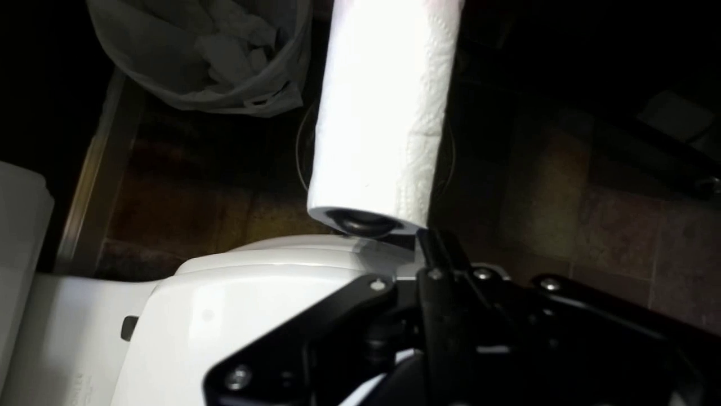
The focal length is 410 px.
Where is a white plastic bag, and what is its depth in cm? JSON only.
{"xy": [141, 62], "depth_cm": 55.9}
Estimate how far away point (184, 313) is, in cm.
35.8
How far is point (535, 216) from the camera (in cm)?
78.1
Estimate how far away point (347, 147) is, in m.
0.166
